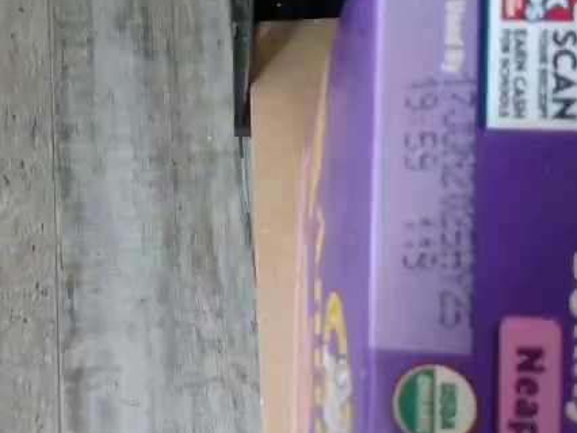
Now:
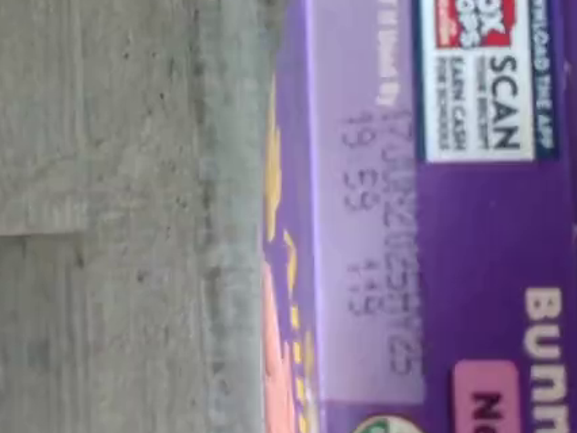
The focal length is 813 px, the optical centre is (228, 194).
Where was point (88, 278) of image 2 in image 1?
out of view
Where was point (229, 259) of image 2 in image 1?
[95, 357]
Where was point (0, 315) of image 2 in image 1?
out of view
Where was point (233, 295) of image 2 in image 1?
[99, 401]
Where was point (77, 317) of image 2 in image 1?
out of view
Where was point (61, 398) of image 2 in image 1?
out of view
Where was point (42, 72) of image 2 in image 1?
out of view
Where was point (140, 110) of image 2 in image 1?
out of view
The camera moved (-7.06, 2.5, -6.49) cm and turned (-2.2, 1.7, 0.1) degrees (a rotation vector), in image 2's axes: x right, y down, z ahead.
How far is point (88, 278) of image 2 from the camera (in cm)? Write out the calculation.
Same point in image 1: out of view, so can't triangulate
Depth by eye ≈ 42.9 cm
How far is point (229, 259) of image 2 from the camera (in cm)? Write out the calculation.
Same point in image 1: (95, 357)
Lens distortion: small
Corrected for the turn = (95, 357) rotated by (2.2, -1.7, -0.1) degrees = (71, 326)
Disparity in x = 71 - 229 = -158 px
Pixels from centre = 71 - 228 = -157 px
Depth = (focal length * move right - pixels from centre * move ahead) / disparity = (813 * (-7.06) - (-157) * (-6.49)) / (-158) = (-5739.78 - 1018.93) / (-158) = -6758.71 / (-158) = 42.8 cm
